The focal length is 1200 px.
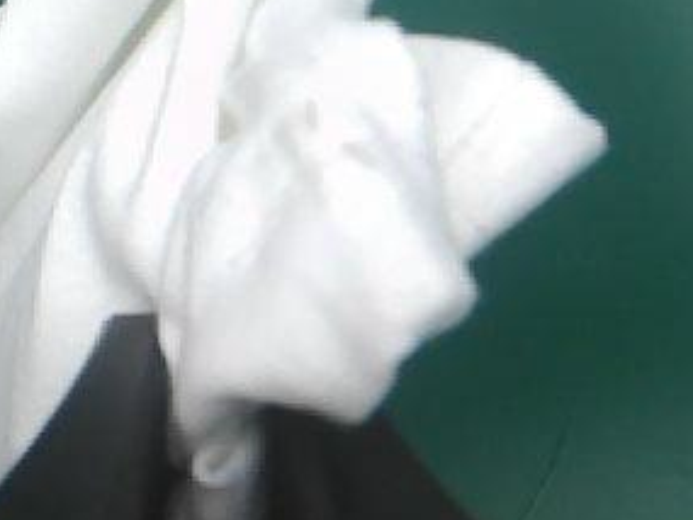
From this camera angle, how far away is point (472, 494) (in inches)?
11.91

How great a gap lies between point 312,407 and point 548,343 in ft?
0.66

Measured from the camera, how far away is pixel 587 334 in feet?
0.95

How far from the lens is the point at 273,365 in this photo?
0.09 metres

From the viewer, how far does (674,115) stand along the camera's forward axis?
0.28m

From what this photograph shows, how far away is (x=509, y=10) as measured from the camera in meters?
0.29

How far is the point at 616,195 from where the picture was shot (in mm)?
287

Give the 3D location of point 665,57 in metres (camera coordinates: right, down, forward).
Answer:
(0.072, -0.046, 0.280)

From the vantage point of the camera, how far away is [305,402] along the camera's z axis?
10.0 cm

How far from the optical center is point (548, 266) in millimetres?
293

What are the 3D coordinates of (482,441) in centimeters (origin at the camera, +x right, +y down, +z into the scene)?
(3.1, 4.2, 30.1)
